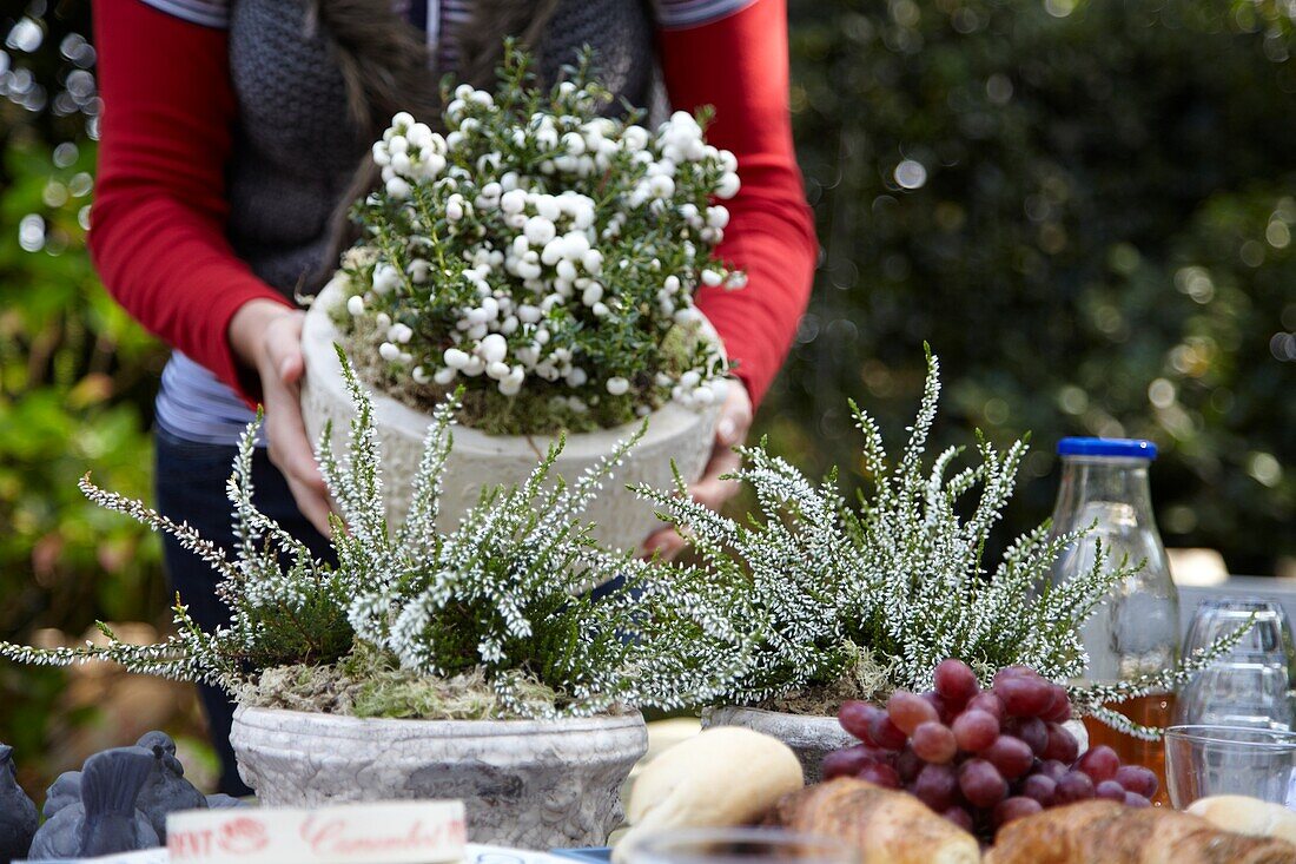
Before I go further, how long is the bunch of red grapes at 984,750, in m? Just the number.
0.145

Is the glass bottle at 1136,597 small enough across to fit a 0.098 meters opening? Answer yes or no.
yes

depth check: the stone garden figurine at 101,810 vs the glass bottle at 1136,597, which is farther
glass bottle

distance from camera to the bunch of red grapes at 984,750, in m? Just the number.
0.900

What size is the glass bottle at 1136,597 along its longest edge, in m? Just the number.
0.227

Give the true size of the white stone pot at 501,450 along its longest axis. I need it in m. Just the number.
0.239

